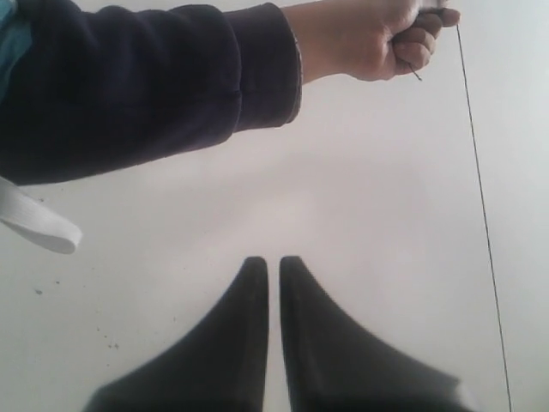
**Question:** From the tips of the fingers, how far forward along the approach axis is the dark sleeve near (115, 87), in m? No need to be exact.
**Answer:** 0.08m along the approach axis.

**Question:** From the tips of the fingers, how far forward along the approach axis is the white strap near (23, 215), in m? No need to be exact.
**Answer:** 0.03m along the approach axis.

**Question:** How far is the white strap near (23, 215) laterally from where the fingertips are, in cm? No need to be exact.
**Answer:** Should be 8cm to the left.

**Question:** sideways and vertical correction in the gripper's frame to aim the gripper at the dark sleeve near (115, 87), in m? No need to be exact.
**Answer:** The gripper should go 0.07m to the left and 0.05m up.

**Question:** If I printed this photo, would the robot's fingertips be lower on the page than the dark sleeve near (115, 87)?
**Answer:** Yes.

